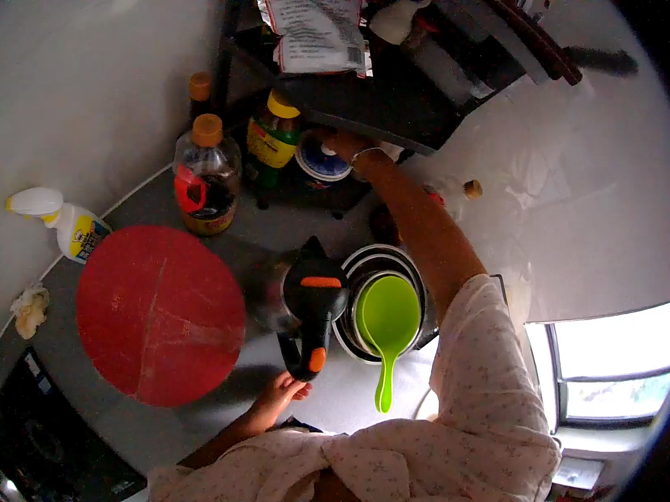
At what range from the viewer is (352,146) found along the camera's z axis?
375 millimetres

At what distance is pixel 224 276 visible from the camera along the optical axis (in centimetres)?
36.4

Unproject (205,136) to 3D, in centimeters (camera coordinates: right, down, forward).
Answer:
(-13.9, -12.7, 23.7)

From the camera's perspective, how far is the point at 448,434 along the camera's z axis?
170 millimetres

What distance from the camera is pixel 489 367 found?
0.615 feet

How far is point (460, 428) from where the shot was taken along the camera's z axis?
0.166 m

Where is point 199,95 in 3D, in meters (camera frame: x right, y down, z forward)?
(-0.195, -0.237, 0.297)

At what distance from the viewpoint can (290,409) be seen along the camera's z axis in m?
0.494

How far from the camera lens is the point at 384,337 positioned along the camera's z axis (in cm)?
55.7

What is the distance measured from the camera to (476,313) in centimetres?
22.7

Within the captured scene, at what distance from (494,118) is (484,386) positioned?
3.067 feet

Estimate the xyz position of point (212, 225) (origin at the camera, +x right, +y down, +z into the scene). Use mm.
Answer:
(-212, -45, 412)

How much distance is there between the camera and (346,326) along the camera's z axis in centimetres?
50.7
